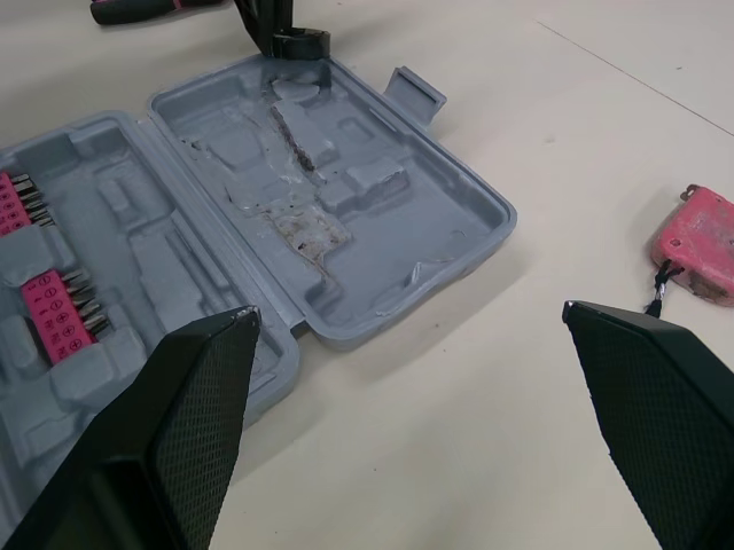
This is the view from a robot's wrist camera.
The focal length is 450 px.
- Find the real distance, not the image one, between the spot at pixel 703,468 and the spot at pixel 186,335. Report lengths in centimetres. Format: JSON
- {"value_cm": 8.1}
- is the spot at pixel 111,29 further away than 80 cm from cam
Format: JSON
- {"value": false}
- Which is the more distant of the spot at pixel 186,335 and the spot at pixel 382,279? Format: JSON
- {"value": "spot at pixel 382,279"}
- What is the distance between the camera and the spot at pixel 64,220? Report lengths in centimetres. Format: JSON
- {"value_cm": 23.2}
